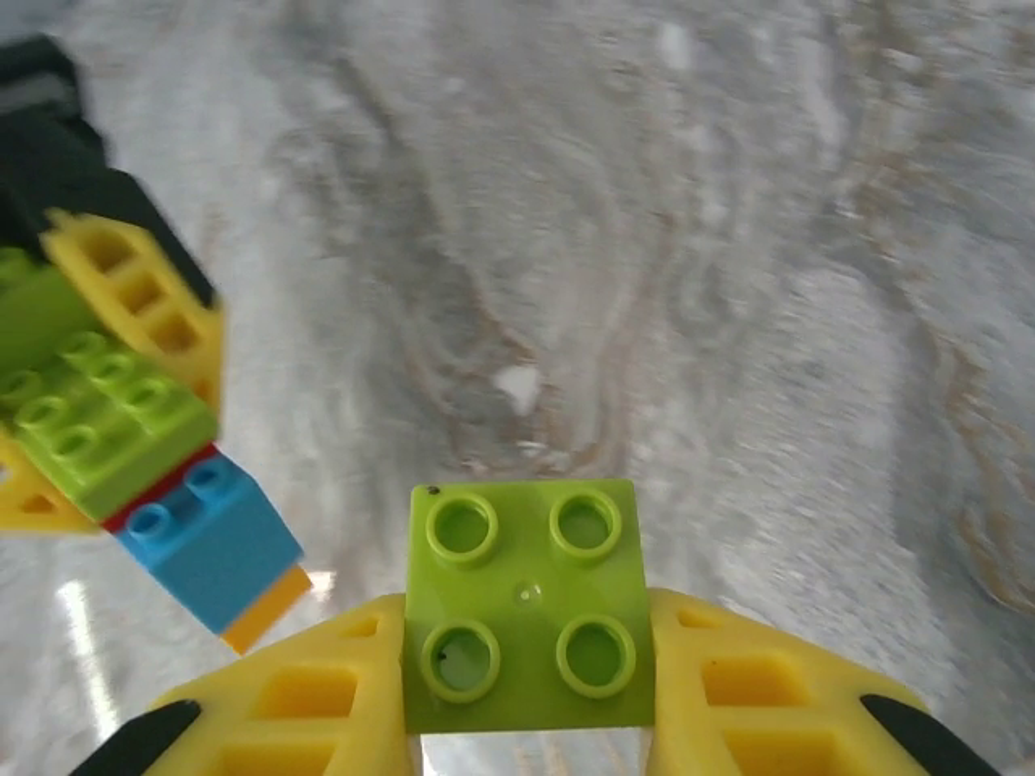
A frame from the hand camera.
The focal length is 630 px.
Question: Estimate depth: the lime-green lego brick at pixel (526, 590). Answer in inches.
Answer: It's 3.2 in away.

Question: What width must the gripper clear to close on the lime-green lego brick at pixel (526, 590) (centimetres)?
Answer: 3.1 cm or so.

